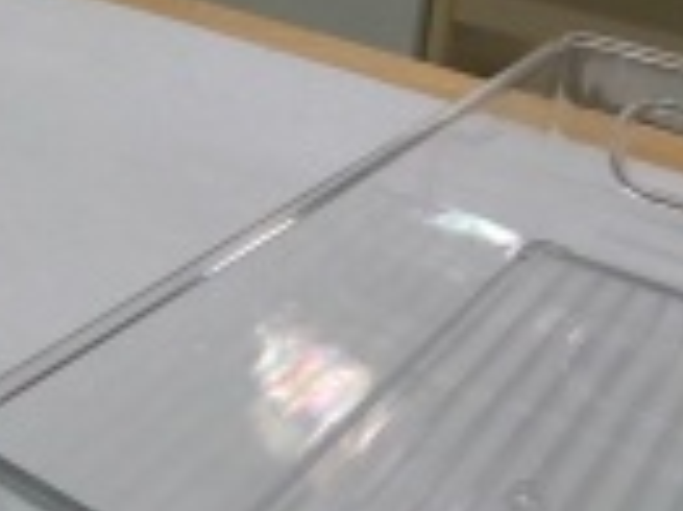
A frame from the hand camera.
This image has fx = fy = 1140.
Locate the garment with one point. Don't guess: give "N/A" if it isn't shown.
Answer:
N/A
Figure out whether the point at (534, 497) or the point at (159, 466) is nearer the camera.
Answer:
the point at (159, 466)
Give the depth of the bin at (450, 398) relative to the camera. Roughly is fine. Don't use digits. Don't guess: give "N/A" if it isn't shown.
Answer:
thirty centimetres
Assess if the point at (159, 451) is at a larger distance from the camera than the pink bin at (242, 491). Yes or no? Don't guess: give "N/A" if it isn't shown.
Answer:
N/A
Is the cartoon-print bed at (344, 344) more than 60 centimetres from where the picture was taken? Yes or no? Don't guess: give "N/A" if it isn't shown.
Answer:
N/A
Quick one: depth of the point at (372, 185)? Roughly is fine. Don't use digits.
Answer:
twenty-five centimetres
